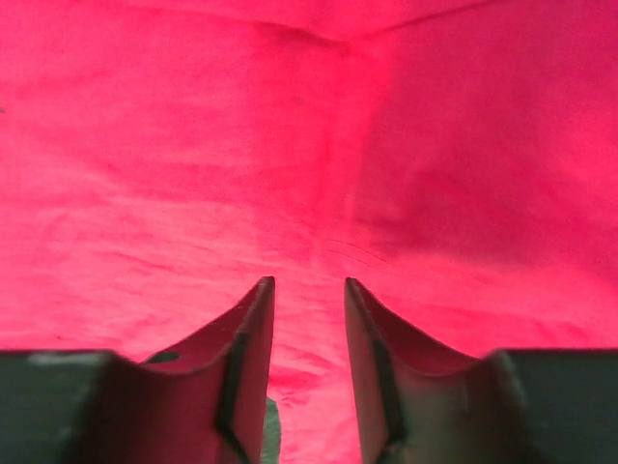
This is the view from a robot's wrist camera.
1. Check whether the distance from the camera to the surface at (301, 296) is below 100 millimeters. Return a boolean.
false
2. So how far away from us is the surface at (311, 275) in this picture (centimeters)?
18 centimeters
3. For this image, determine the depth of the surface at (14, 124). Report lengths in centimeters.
17 centimeters
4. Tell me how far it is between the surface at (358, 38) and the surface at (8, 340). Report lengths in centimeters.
29 centimeters
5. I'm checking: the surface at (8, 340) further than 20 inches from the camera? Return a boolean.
false
